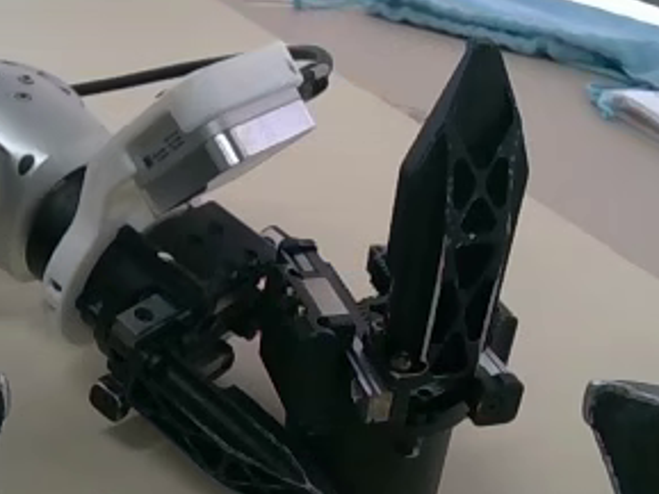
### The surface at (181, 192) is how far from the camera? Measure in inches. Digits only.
9.7

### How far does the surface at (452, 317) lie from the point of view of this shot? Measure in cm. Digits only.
21.4

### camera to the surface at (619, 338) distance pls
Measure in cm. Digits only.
38.1

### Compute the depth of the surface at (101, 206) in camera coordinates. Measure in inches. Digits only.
10.1

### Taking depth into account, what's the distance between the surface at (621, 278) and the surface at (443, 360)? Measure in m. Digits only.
0.237

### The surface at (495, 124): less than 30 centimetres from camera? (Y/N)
Y

